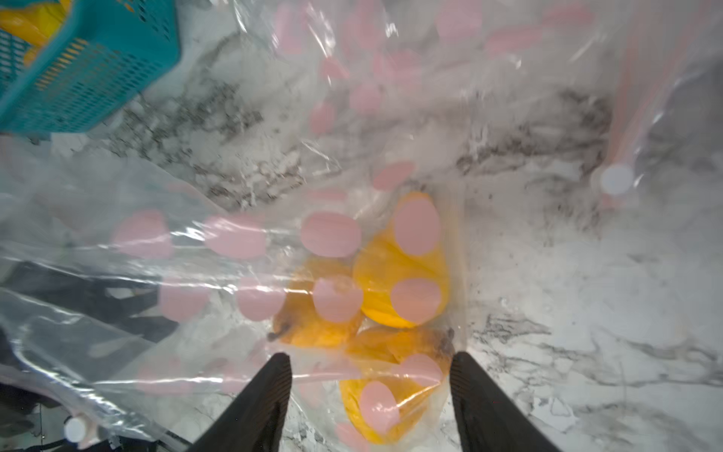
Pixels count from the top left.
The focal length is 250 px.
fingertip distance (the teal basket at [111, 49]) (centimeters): 38.8
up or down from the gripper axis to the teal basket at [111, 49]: up
